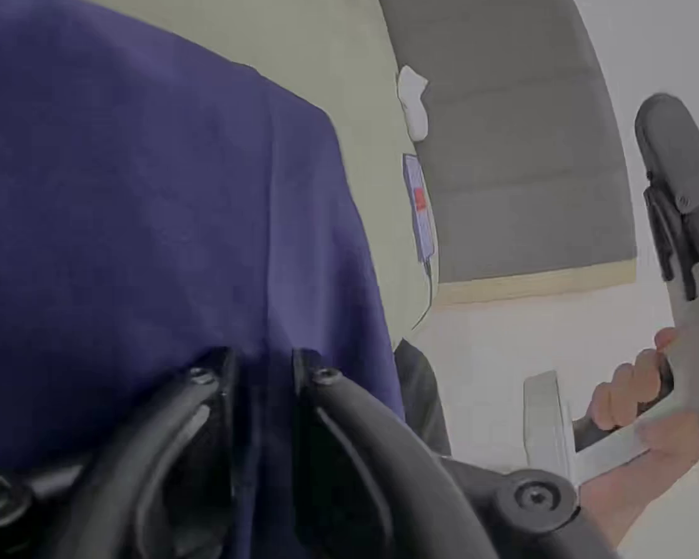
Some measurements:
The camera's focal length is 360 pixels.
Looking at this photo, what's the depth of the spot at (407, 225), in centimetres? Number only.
48.7

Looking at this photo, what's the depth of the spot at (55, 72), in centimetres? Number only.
6.4

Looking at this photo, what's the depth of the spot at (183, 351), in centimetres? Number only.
10.3

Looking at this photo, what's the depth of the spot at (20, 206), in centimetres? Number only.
6.1

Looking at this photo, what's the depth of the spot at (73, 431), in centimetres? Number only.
7.3

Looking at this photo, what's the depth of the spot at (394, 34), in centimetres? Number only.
57.2

